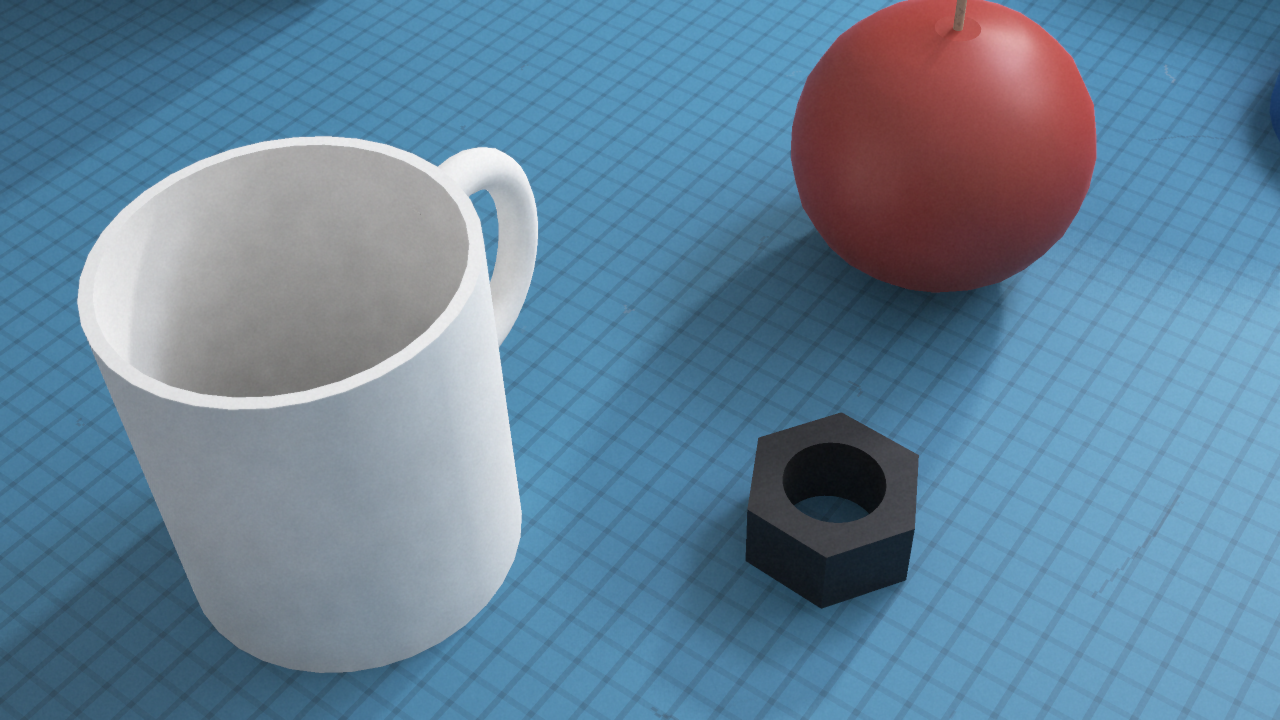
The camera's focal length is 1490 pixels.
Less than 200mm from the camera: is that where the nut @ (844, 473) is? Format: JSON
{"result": false}

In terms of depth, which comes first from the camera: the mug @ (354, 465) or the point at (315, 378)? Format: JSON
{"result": "mug @ (354, 465)"}

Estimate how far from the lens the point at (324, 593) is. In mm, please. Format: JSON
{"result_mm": 319}

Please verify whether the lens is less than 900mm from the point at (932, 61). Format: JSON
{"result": true}

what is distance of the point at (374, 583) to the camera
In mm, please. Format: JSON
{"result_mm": 321}

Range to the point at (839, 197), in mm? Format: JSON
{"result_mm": 387}

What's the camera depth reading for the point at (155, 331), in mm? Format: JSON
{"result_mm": 335}

